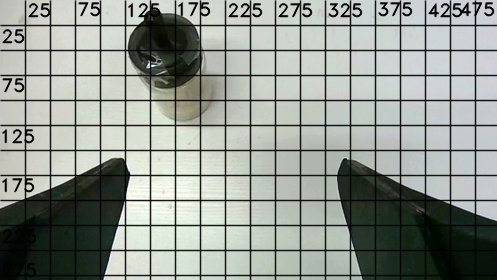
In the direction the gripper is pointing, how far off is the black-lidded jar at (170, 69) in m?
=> approximately 0.135 meters
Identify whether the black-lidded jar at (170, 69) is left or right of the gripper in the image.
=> left
